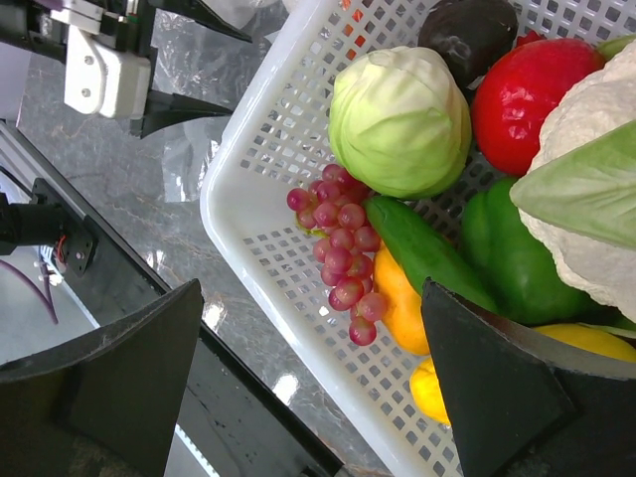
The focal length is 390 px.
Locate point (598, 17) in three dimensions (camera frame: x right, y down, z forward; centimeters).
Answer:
(14.6, -11.5, 19.9)

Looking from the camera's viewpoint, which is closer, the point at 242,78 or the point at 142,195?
the point at 242,78

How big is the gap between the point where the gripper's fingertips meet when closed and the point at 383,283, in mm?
111

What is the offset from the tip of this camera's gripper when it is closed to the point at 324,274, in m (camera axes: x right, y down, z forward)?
(0.008, 0.004, 0.119)

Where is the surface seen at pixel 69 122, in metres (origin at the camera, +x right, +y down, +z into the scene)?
(-0.378, -0.179, 0.588)

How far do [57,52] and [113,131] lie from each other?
0.811 feet

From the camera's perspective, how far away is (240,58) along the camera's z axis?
15.80 inches

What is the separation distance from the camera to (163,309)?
0.113 metres

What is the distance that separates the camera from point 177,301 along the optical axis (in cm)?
12.3

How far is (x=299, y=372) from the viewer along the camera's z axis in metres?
0.374

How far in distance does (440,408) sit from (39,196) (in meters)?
0.666

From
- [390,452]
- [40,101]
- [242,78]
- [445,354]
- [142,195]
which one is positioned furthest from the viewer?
[40,101]

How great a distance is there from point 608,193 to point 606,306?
0.114 m

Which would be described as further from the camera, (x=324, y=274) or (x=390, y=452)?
(x=324, y=274)

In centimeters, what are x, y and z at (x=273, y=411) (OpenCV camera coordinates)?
(-4.3, 17.7, 39.6)

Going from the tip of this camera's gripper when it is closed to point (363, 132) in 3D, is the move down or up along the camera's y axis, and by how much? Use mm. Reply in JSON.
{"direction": "up", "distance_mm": 82}

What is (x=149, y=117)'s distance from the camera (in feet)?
1.043

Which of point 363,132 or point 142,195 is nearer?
point 363,132

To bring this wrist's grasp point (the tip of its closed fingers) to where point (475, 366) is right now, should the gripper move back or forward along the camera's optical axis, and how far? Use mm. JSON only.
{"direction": "back", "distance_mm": 49}

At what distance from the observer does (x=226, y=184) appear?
284mm

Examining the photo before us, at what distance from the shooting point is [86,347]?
0.087m

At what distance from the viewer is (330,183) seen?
296mm

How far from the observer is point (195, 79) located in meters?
0.438

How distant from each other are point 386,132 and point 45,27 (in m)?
0.261

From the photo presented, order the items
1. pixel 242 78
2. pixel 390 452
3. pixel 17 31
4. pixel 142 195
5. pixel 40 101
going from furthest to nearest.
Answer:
1. pixel 40 101
2. pixel 142 195
3. pixel 242 78
4. pixel 17 31
5. pixel 390 452

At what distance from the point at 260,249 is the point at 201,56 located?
0.900 feet

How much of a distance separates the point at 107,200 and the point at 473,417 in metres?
0.558
